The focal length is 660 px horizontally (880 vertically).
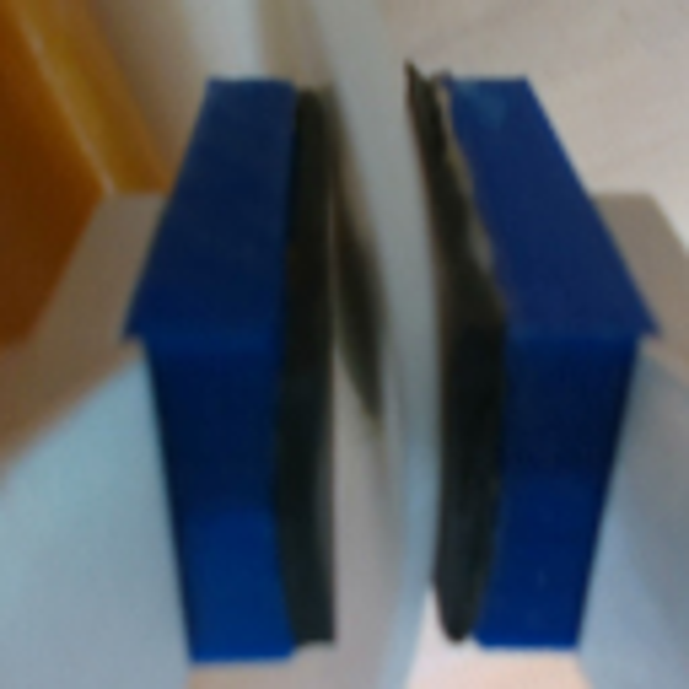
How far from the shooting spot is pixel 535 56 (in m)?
0.109

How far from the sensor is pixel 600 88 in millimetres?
113

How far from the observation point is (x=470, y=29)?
4.17 inches

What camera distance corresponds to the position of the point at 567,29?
108 mm

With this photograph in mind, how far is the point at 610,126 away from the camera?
11.7cm

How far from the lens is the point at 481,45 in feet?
0.351

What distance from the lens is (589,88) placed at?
113 mm
